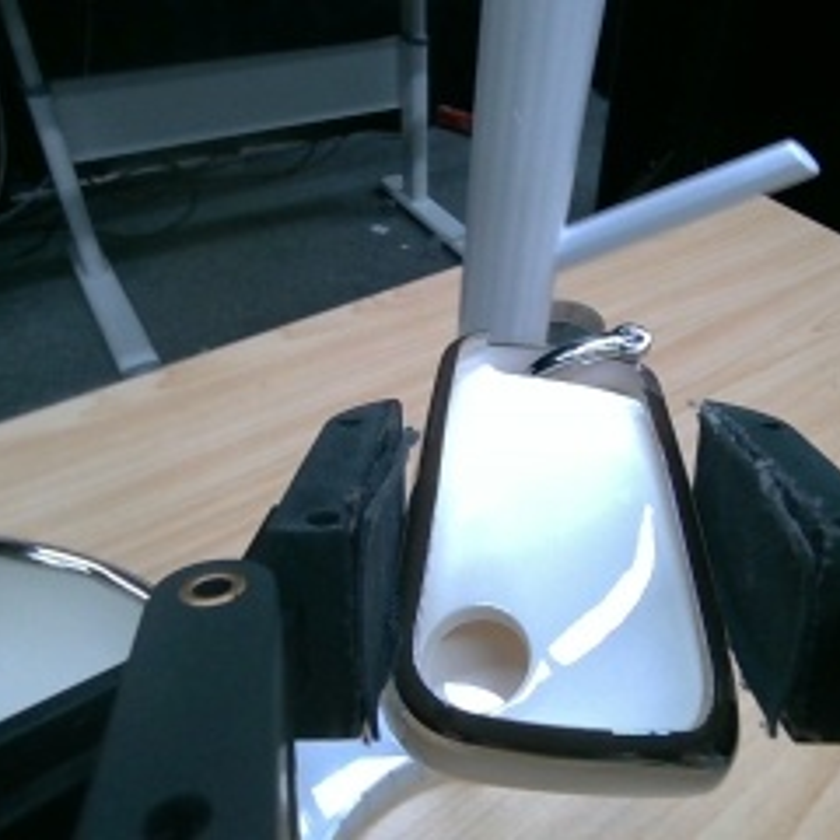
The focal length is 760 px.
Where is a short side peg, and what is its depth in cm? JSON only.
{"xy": [687, 197], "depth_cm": 13.6}
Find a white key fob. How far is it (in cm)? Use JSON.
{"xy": [558, 561], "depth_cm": 8.4}
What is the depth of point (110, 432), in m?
0.370
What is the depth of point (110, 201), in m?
1.803
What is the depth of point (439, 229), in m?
1.759
